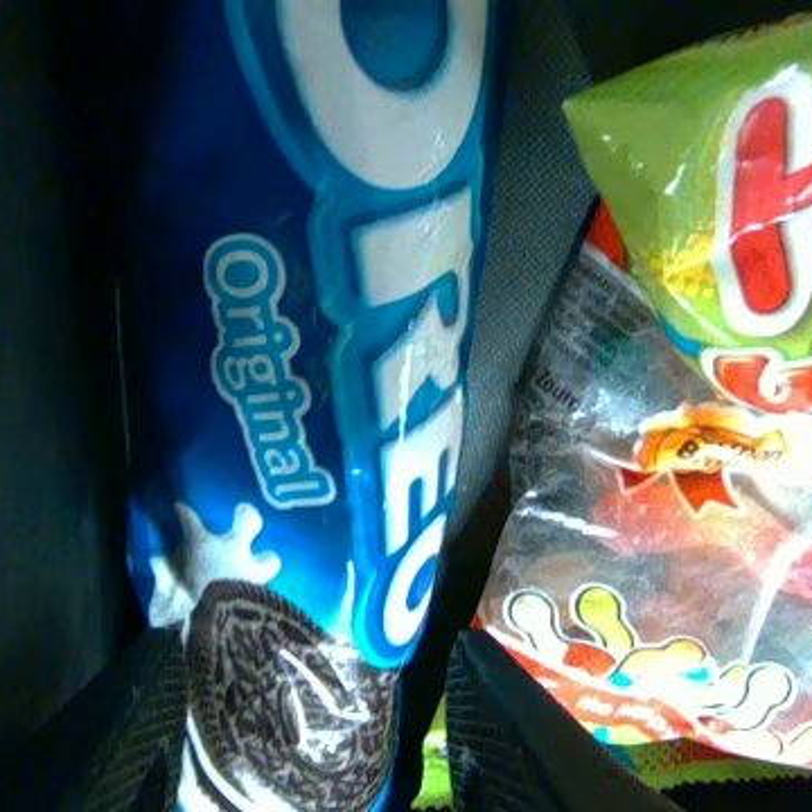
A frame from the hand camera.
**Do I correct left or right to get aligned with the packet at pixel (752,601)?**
Right

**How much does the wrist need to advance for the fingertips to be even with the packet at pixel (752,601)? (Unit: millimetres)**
15mm

